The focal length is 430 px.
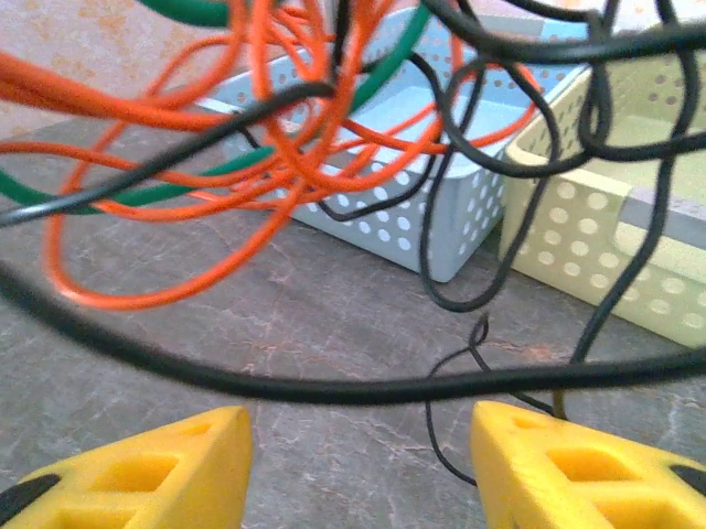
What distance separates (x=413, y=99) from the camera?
46.6 cm

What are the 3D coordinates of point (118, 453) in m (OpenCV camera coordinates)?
(-0.040, 0.032, 0.071)

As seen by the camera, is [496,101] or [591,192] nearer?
[591,192]

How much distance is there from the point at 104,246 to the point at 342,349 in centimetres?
20.3

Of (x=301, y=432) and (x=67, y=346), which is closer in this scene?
(x=301, y=432)

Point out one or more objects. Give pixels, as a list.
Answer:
- black cable (330, 388)

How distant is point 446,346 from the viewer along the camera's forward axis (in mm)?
230

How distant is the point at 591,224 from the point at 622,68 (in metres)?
0.212

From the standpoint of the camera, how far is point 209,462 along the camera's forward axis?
7.1 cm

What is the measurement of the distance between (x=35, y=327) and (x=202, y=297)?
9.9cm

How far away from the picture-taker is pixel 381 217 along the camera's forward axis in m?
0.253

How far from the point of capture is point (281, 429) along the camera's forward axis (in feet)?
0.658

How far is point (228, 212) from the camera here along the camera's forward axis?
13.17 inches

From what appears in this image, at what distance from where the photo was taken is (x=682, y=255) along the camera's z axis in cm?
18.8

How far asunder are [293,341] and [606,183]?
17.3 cm

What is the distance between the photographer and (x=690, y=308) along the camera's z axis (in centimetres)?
20.4

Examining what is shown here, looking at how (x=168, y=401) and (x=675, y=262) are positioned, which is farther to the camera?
(x=168, y=401)

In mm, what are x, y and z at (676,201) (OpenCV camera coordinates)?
(132, -25, 176)
